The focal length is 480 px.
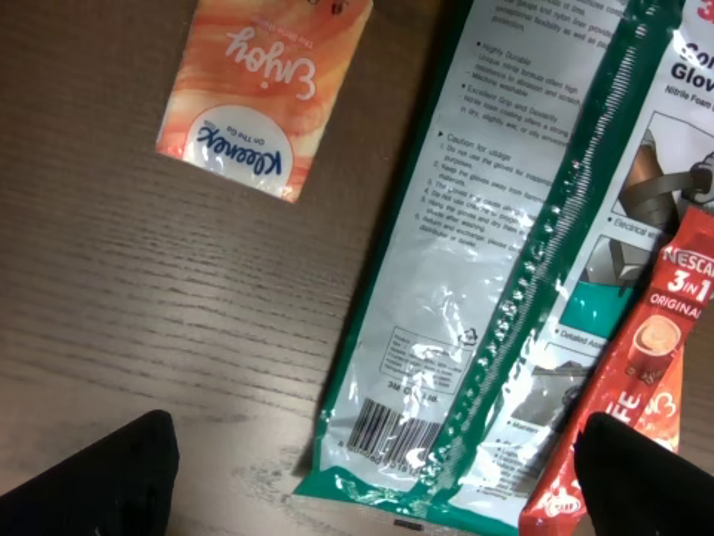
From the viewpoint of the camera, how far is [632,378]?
0.652 feet

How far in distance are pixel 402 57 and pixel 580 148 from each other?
0.253 feet

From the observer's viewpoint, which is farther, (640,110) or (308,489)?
(308,489)

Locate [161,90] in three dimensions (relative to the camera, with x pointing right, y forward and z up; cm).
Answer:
(-7.3, 18.3, 6.7)

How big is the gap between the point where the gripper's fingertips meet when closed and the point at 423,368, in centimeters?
11.4

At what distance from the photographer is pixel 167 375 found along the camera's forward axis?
0.217 m

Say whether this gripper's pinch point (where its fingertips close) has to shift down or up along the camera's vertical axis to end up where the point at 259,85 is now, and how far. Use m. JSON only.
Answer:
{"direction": "up", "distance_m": 0.094}

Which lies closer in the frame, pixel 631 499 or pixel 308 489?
pixel 631 499

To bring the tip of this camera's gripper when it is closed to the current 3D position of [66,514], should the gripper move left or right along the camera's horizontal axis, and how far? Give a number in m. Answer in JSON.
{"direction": "left", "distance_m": 0.042}

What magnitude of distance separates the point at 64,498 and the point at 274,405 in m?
0.165

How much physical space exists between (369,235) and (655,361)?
0.428 feet

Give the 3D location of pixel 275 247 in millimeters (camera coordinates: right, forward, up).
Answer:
(-34, 207, 9)

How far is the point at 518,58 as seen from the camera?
0.557 feet

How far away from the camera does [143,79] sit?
0.181 m

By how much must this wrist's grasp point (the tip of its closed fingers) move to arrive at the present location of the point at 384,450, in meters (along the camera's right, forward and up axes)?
(0.011, 0.127, -0.050)

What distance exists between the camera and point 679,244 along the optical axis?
0.181 meters

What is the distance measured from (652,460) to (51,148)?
0.209 m

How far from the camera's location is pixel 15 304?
0.655 ft

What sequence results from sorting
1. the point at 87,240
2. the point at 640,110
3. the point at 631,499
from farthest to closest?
1. the point at 87,240
2. the point at 640,110
3. the point at 631,499

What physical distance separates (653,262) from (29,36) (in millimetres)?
245

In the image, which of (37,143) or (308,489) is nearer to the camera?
(37,143)

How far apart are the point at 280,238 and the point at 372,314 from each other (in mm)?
50

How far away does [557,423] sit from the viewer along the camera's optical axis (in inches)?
8.20

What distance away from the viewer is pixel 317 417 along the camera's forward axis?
23.4 cm

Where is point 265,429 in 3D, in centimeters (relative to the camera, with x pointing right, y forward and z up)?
(-4.4, 23.2, -7.7)

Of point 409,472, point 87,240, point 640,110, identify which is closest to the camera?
point 640,110

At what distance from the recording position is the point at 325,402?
23.2 centimetres
